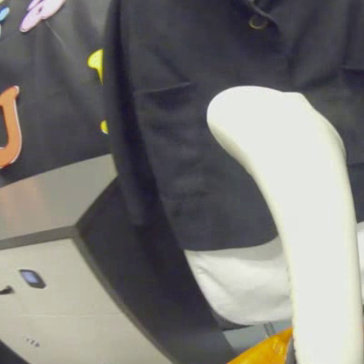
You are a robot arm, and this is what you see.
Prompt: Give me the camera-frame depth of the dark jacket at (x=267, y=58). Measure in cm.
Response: Estimated at 31.3 centimetres.

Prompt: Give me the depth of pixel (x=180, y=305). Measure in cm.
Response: Estimated at 54.2 centimetres.

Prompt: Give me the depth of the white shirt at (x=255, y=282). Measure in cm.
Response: Estimated at 39.3 centimetres.

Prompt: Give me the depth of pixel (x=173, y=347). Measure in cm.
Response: Estimated at 44.8 centimetres.

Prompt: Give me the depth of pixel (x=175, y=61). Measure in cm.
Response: Estimated at 33.4 centimetres.

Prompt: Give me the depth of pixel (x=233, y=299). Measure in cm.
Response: Estimated at 41.3 centimetres.

